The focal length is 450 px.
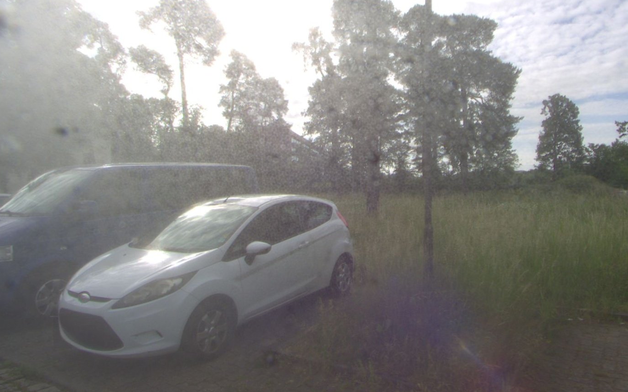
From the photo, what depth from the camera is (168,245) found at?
4.97 meters

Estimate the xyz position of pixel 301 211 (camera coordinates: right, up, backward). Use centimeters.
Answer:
(-16, -19, -571)

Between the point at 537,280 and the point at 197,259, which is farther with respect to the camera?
the point at 537,280

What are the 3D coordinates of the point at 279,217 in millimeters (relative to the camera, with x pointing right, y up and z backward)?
(-440, -258, -5718)

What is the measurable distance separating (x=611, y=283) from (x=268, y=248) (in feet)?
14.8

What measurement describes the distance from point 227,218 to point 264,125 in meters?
58.0

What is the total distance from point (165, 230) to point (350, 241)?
2576 mm

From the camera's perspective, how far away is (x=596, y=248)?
6866 millimetres

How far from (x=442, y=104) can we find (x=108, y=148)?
60.1m

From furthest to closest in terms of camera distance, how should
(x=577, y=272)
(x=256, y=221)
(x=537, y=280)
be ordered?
(x=577, y=272)
(x=537, y=280)
(x=256, y=221)

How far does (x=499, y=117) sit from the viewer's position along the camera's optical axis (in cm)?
4380

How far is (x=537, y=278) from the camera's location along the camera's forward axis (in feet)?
17.8

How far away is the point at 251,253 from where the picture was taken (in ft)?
15.4

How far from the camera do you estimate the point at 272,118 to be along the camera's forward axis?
2671 inches

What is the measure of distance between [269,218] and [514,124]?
44.5 metres

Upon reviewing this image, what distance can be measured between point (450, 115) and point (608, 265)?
39914 millimetres

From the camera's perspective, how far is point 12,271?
202 inches

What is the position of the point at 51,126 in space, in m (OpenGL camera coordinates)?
(-22.25, 5.74, -39.27)

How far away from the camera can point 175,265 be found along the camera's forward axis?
4.17m

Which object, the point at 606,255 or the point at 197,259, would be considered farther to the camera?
the point at 606,255

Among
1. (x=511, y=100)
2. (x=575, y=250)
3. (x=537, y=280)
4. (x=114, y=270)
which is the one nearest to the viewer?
(x=114, y=270)

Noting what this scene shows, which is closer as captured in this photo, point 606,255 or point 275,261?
point 275,261

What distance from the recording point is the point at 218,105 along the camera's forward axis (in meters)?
67.8
